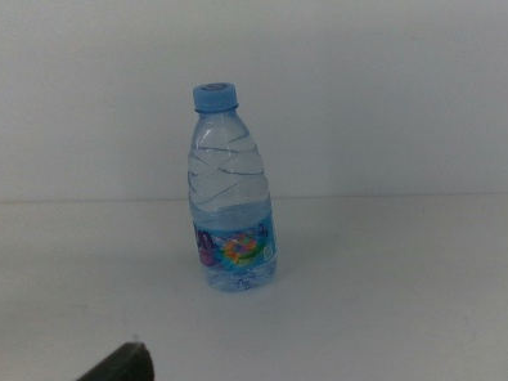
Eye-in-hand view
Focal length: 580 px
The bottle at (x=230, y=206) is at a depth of 45.1 centimeters.
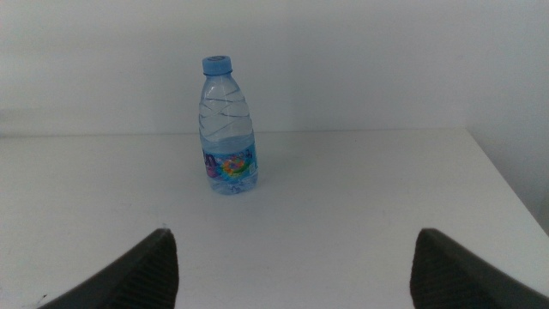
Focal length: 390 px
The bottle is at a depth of 45.2 centimeters.
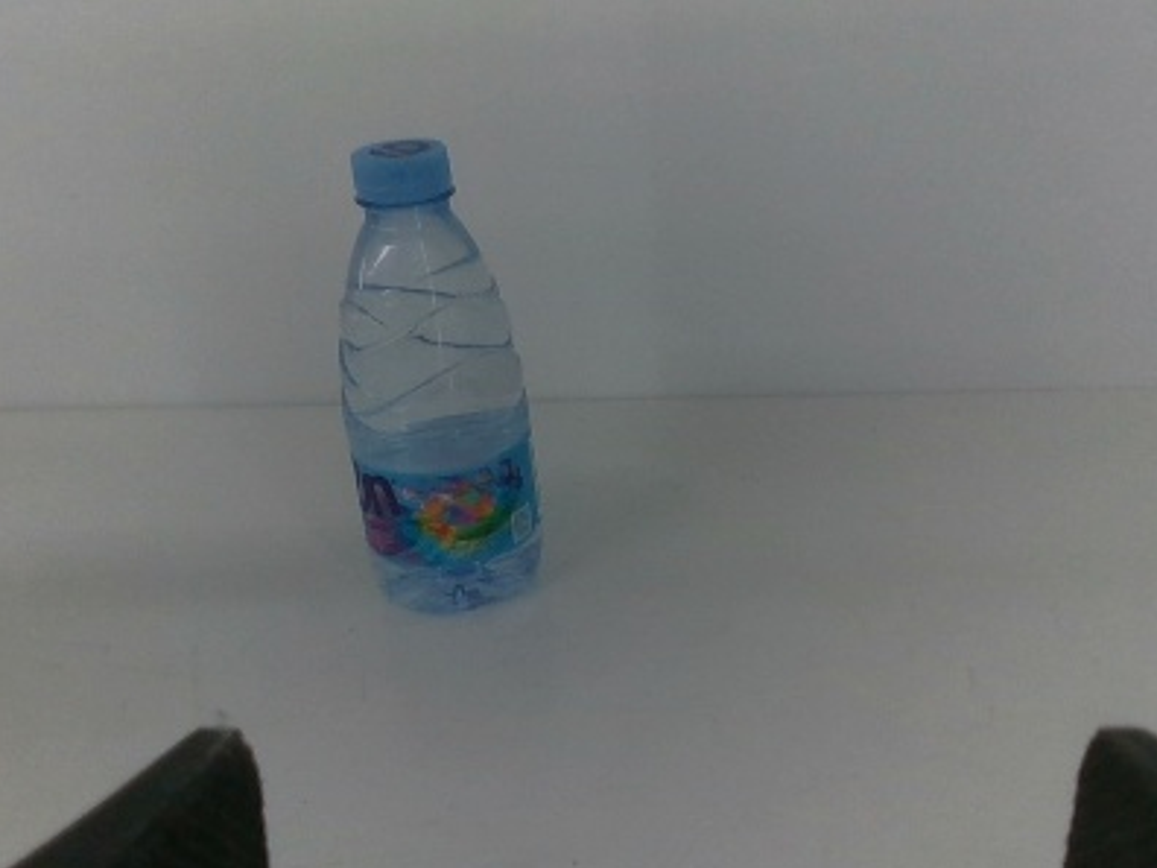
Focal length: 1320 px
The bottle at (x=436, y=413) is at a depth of 45.0 centimeters.
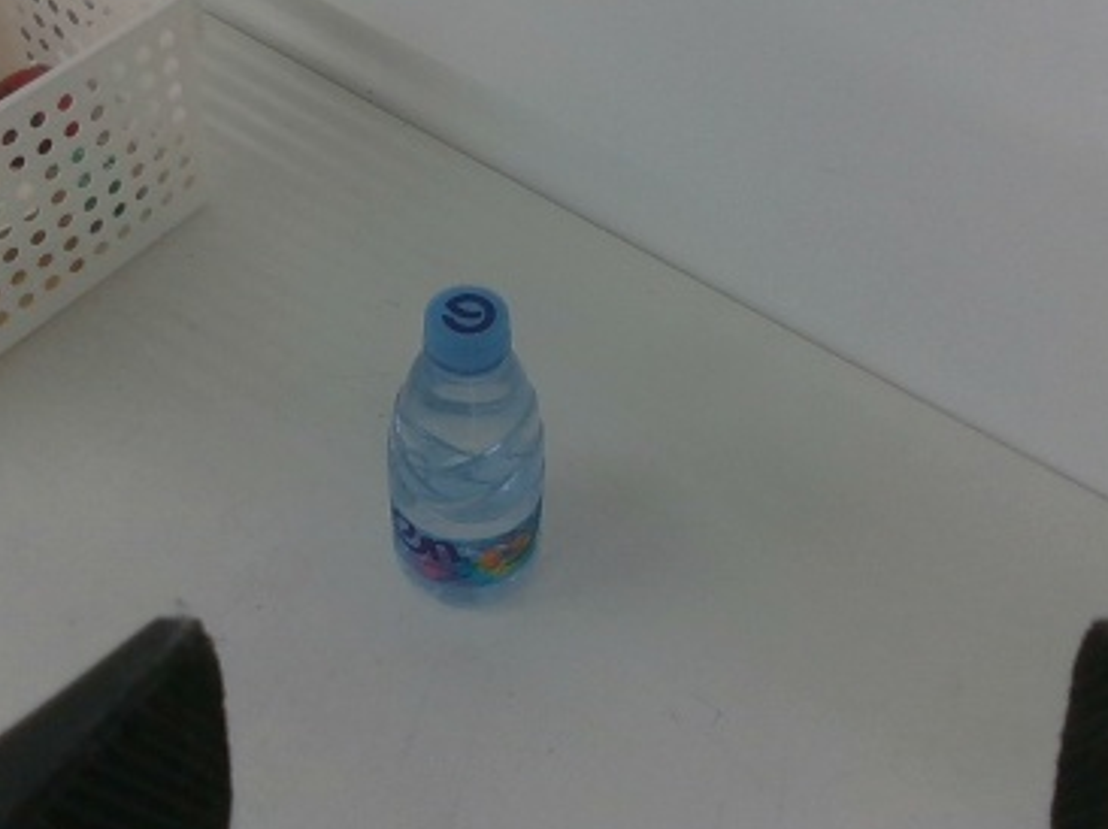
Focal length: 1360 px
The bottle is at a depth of 51.5 centimeters.
